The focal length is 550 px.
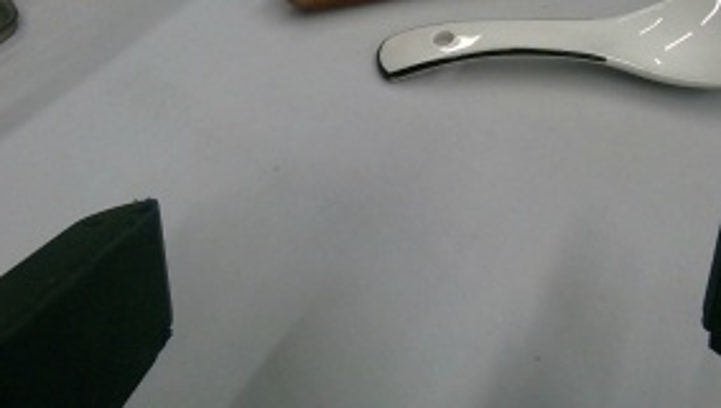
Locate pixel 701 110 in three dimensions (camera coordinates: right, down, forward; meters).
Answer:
(0.108, -0.029, 0.168)

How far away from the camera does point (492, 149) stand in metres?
0.157

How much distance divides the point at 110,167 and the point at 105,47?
4.7 centimetres

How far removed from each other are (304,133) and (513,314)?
75mm

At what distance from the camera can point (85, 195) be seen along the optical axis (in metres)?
0.144

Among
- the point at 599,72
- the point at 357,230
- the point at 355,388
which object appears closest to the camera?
the point at 355,388

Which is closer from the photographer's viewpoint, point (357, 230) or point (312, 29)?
point (357, 230)

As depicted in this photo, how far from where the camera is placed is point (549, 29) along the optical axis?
0.166m

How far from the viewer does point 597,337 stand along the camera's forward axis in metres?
0.128

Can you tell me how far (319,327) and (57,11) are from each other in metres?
0.138

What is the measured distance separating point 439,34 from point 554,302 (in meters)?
0.086

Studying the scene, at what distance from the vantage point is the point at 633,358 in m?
0.126

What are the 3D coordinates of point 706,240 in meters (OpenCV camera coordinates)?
(0.093, 0.010, 0.143)

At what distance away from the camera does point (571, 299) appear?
13.3 centimetres

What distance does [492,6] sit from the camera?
7.54 inches

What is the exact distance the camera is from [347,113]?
0.162 meters

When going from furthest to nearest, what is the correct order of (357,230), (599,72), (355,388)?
(599,72) > (357,230) > (355,388)

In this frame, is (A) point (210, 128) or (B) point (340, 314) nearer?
(B) point (340, 314)

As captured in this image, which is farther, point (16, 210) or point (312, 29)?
point (312, 29)

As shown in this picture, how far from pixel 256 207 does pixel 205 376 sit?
0.043 m

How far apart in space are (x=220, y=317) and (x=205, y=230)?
0.023 m

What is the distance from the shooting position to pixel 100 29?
0.583 ft

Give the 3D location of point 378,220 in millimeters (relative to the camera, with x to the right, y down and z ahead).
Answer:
(5, 4, 143)
